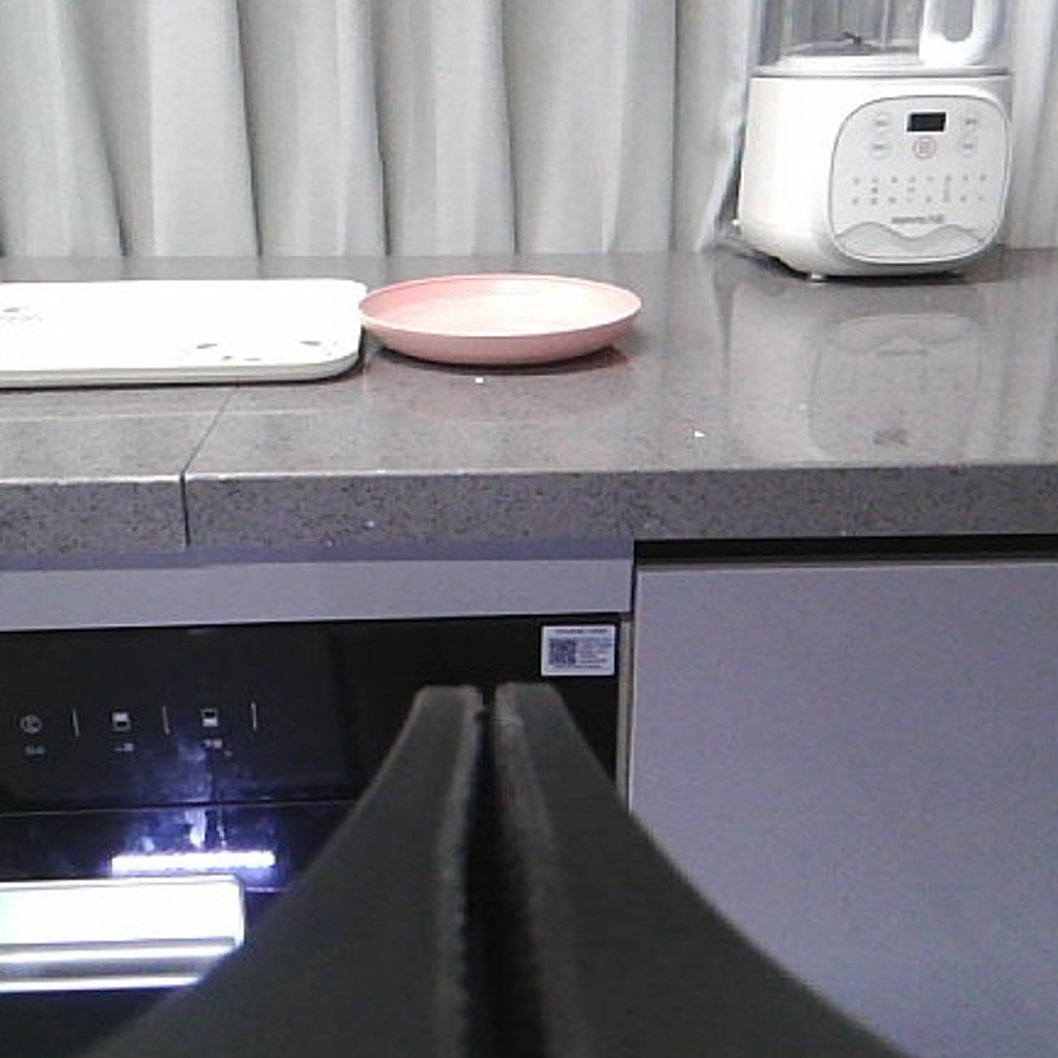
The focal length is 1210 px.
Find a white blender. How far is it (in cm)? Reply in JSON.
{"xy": [876, 123], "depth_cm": 98.8}
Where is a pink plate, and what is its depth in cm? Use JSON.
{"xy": [578, 323], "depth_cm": 85.6}
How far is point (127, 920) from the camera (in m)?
0.704
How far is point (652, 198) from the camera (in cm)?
123.6
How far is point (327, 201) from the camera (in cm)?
119.3
